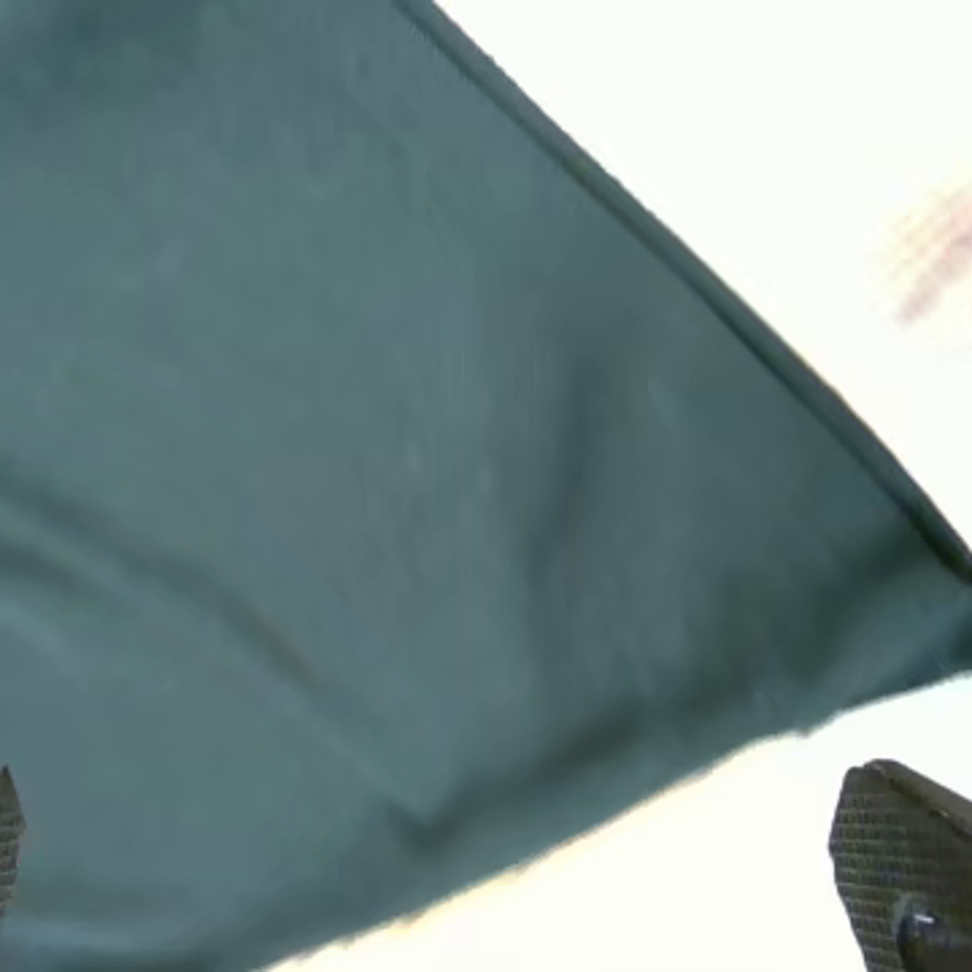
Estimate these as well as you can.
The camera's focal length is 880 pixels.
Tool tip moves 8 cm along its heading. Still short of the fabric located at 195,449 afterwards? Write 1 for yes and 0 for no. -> 1
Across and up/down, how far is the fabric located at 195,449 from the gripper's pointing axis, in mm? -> 63 left; 20 down
